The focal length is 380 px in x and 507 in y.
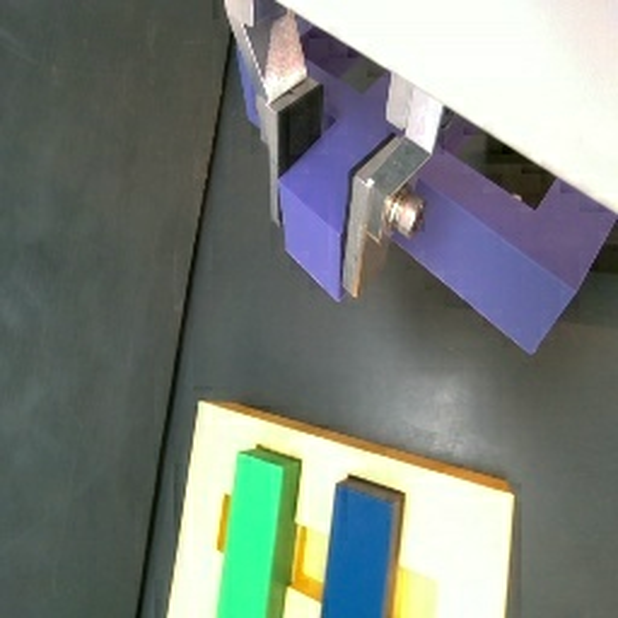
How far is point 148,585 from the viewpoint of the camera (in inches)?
14.78

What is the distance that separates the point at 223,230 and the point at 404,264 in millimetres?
190

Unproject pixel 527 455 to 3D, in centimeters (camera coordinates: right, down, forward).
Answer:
(15.7, 7.5, 26.1)

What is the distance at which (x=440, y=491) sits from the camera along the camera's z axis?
0.23m

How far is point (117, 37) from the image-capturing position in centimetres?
37.5

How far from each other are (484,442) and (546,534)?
5.6 cm

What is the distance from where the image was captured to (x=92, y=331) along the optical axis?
0.36 m

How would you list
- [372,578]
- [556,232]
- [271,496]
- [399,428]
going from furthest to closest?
[399,428]
[271,496]
[372,578]
[556,232]

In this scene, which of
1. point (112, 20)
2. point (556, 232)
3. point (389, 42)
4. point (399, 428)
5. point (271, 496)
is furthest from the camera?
point (112, 20)

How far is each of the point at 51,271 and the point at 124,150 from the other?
0.11m

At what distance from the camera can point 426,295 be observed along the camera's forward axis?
30.4cm

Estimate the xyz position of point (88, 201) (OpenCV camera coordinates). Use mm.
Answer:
(-205, -79, 360)

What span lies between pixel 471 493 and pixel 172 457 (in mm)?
285

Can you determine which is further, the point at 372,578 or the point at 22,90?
the point at 22,90

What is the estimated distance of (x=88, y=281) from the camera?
35.8 cm

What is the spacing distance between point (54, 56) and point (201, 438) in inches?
11.87

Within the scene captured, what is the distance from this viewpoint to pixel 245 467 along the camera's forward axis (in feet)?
0.85

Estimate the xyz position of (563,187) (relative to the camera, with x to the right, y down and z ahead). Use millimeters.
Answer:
(96, -34, 138)

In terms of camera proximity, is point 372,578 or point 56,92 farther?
point 56,92

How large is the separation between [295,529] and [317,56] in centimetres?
23.1

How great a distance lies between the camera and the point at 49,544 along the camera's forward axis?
1.114ft

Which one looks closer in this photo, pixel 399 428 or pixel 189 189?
pixel 399 428

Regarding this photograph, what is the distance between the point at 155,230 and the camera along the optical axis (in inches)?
15.14
